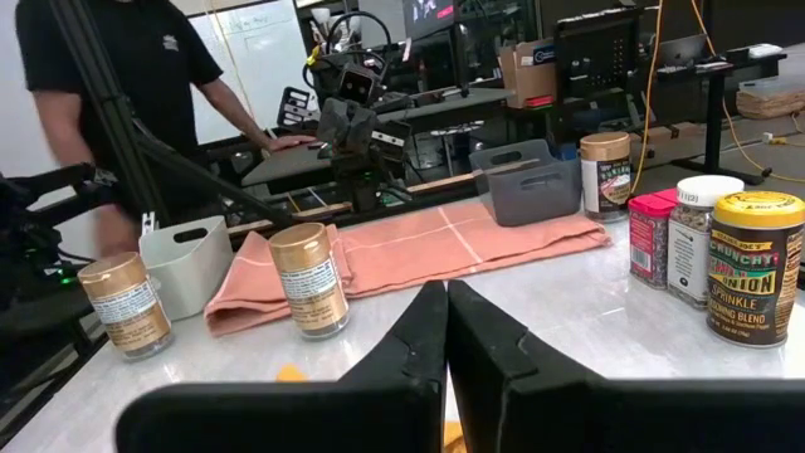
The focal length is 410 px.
Prompt: Which is closer to the camera if you compare the red-lidded jar @ [652, 206] and the yellow-lidded spice jar @ [756, 238]?
Response: the yellow-lidded spice jar

Prompt: In the real world, how long is the gold-lidded jar @ [299, 243] (millimetres)?
Response: 119 mm

Prompt: Can I get the width of the gold-lidded jar @ [299, 243] (millimetres)?
Response: 55 mm

